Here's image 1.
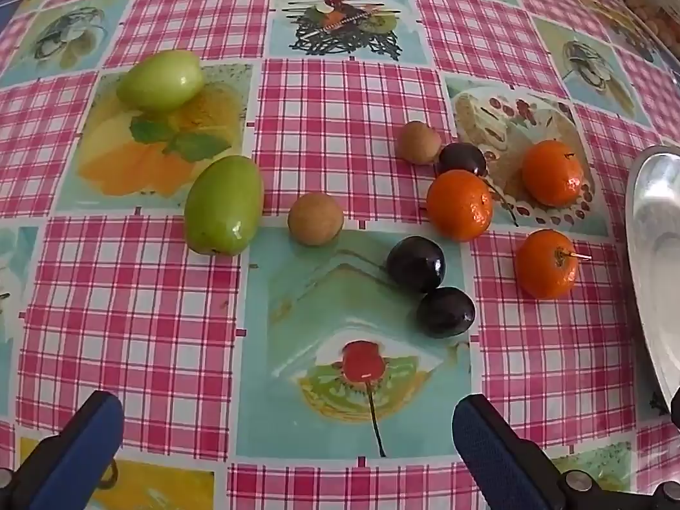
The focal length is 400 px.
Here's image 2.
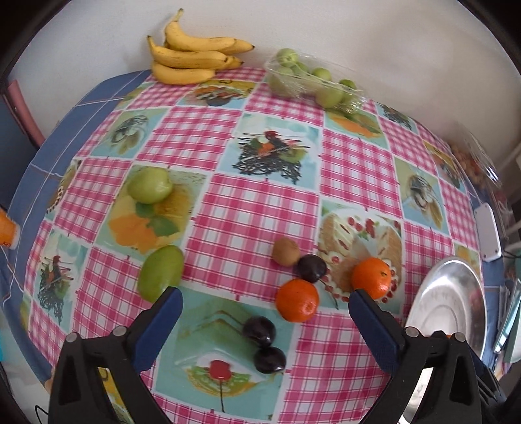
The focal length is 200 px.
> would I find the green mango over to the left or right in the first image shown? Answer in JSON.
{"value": "left"}
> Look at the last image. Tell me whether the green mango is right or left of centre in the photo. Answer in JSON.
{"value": "left"}
